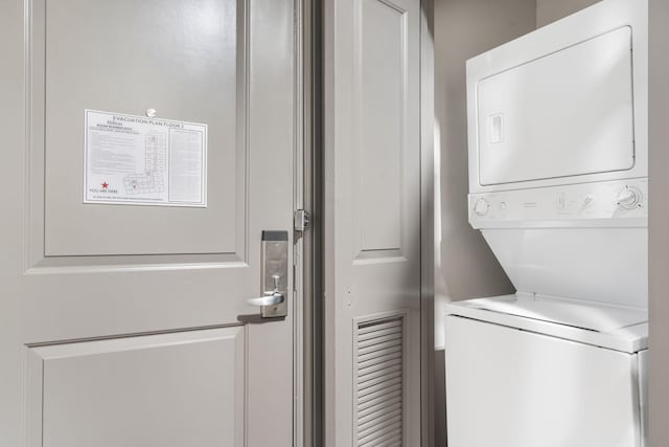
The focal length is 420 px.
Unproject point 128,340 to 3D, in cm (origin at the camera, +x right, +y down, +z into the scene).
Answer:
(-55, 31, 112)

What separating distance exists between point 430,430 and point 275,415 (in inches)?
24.4

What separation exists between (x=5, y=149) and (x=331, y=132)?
83 cm

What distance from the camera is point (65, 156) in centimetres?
105

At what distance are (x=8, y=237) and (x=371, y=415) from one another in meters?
1.16

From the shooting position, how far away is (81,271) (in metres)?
1.06

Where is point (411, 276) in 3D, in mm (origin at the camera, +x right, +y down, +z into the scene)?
(281, 195, 1541)

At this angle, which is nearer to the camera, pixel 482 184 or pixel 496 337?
pixel 496 337

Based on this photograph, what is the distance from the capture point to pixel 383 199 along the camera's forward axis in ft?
4.74

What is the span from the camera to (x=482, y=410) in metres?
1.25

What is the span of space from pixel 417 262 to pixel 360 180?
0.42 meters

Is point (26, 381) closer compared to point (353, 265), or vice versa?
point (26, 381)

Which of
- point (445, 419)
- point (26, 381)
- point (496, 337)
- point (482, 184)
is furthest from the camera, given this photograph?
point (445, 419)

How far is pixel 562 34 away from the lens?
119cm

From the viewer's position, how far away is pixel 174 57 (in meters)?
1.18

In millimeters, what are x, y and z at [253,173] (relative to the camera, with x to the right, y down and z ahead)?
(-248, -153, 1287)

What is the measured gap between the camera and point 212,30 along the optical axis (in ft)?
4.06

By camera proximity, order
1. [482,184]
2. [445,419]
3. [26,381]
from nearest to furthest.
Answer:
[26,381] → [482,184] → [445,419]

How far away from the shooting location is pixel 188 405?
120 centimetres

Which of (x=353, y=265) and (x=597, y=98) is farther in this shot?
(x=353, y=265)

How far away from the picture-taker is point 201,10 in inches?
48.1

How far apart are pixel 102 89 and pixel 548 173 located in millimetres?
1251

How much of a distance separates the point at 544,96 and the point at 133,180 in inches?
46.9
